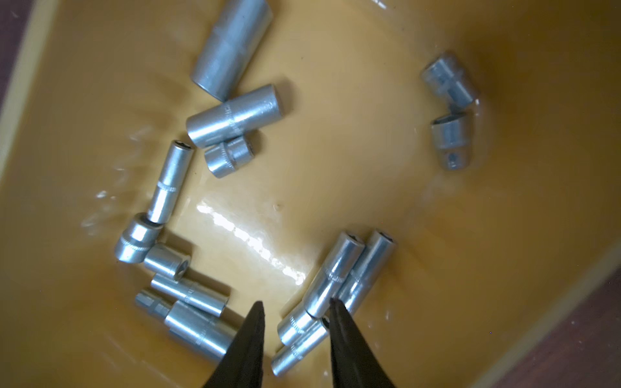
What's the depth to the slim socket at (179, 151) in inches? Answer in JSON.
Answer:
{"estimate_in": 4.6}
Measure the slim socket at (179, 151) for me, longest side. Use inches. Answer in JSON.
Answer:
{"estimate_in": 1.8}
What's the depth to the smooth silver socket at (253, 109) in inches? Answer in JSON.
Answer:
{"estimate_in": 4.1}
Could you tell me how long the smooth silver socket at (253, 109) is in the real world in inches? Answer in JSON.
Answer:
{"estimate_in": 1.9}
